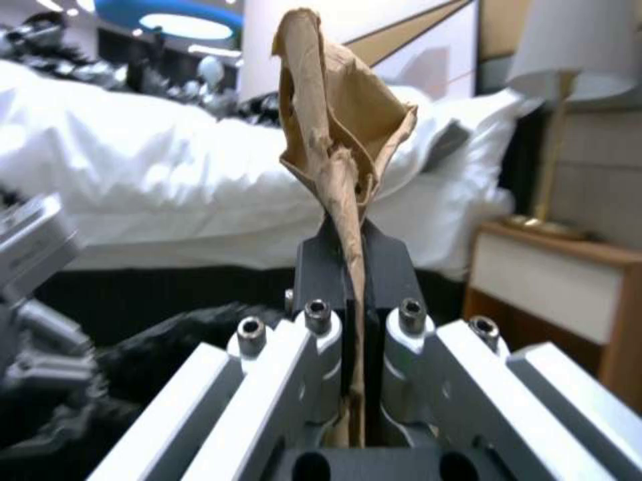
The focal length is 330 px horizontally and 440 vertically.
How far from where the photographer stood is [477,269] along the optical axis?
1.010 metres

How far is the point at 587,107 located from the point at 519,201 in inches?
11.18

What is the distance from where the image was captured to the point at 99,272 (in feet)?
1.927

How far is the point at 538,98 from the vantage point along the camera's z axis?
3.401ft

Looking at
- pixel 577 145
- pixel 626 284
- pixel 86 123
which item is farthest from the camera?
pixel 577 145

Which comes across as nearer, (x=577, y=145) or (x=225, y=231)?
(x=225, y=231)

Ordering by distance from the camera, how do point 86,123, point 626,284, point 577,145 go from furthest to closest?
point 577,145 → point 626,284 → point 86,123

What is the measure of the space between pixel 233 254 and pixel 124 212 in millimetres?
203

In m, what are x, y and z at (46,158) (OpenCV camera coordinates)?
(-0.407, -0.099, 0.489)

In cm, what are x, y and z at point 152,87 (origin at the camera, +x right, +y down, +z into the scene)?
(-33.9, -24.3, 66.8)

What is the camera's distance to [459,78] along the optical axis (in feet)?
4.261

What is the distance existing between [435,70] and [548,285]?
0.879 m

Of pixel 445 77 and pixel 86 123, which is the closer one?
pixel 86 123

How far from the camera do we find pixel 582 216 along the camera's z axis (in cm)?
100.4

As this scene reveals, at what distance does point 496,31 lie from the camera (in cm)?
122.4

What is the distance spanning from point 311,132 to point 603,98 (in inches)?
48.49

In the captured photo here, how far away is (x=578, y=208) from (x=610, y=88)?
271 millimetres

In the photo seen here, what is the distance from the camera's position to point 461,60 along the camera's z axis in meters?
1.295

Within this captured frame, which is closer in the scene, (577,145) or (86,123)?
(86,123)

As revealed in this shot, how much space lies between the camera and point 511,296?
0.913m

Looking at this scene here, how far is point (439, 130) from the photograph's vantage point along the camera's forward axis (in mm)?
915

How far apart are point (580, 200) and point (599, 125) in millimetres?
173

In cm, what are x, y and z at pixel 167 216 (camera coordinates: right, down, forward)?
(-26.2, -3.8, 57.0)
